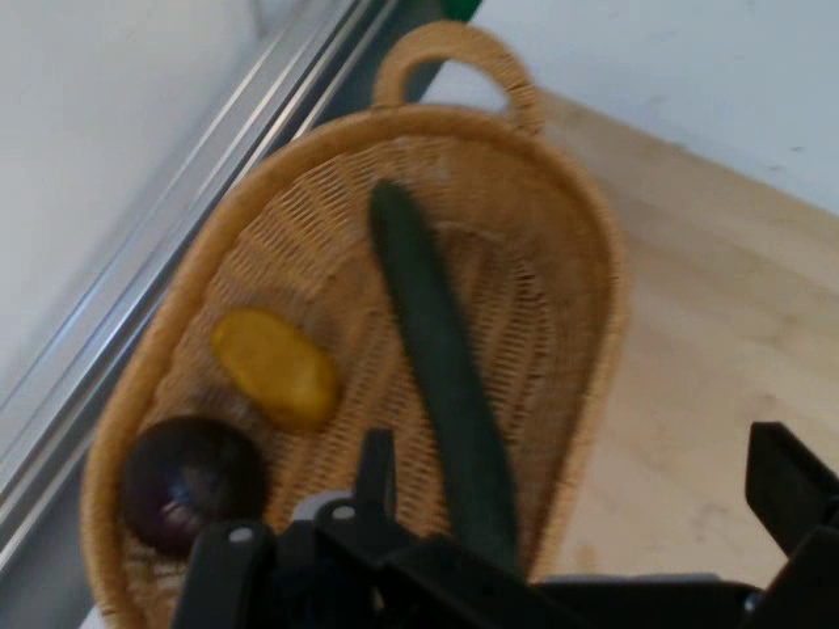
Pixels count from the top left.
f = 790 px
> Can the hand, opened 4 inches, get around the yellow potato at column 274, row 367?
yes
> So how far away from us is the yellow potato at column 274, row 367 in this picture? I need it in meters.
0.455 meters
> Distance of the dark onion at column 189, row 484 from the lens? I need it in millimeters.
421 millimeters
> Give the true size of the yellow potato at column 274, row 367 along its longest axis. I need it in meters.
0.089 meters
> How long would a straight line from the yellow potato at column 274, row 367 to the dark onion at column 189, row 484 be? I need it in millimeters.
78 millimeters
